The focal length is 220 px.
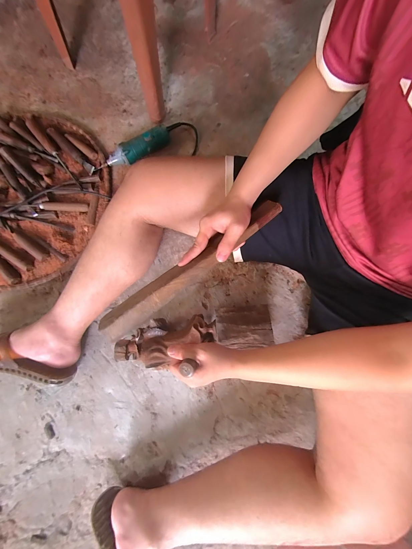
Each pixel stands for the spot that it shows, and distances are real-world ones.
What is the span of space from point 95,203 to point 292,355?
58.2cm

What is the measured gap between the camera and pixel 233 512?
37.2 centimetres

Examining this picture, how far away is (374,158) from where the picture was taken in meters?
0.25

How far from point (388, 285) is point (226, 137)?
1.857 ft

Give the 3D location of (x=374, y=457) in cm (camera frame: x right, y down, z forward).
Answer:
(26.3, 28.7, 34.0)

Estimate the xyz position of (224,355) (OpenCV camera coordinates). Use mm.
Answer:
(30, 131, 350)

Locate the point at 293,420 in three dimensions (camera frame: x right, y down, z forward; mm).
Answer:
(214, 356, 531)

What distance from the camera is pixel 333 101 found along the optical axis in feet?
1.05

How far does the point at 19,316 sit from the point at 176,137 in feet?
2.04

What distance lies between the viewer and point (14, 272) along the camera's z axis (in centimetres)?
53.2

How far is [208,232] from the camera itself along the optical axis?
34.9cm

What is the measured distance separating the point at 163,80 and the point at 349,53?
0.60 m

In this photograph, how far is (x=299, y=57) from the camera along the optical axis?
2.242 feet

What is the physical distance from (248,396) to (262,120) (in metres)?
0.77

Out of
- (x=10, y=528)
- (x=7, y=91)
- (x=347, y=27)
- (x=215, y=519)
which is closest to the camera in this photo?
(x=347, y=27)

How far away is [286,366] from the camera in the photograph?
13.08 inches

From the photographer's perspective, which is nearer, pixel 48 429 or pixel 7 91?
pixel 48 429

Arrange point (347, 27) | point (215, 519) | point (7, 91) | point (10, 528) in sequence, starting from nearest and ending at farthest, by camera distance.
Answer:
point (347, 27) → point (215, 519) → point (10, 528) → point (7, 91)

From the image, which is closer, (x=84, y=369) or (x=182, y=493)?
(x=182, y=493)

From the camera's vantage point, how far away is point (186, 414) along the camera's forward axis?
1.691 ft

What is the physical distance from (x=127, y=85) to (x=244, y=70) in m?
0.36

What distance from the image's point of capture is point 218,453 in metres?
0.52

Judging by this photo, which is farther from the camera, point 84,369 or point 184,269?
point 84,369
